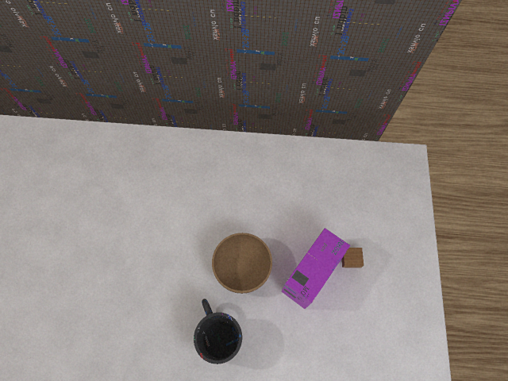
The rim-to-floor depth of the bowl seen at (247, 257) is 5 centimeters.
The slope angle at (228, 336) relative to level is 0 deg.
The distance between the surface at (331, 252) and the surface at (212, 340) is 26 centimeters.
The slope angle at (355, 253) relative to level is 0 deg.
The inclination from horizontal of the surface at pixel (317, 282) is 0 deg.
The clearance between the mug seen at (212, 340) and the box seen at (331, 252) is 10 centimeters.
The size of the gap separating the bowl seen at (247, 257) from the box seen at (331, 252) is 3 centimeters.
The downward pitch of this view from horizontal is 67 deg.
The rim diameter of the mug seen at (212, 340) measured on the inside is 7 centimeters.
